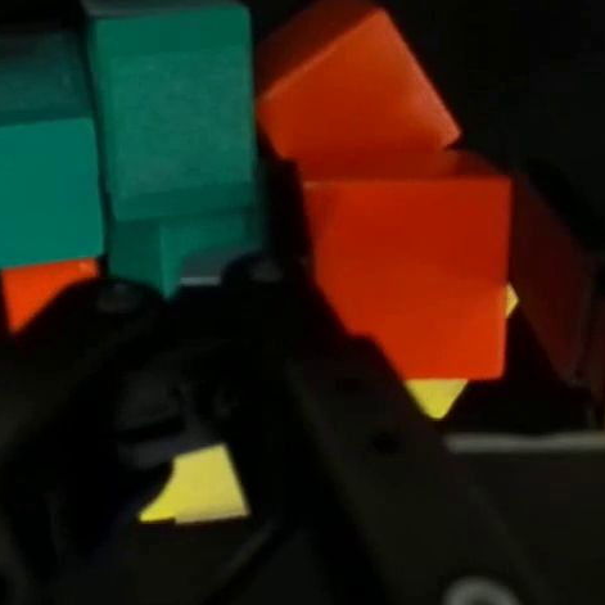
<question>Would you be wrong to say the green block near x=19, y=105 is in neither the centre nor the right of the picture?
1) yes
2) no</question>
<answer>2) no</answer>
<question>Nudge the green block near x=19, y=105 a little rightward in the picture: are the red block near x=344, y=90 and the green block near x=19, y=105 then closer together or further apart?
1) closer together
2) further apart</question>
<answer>1) closer together</answer>
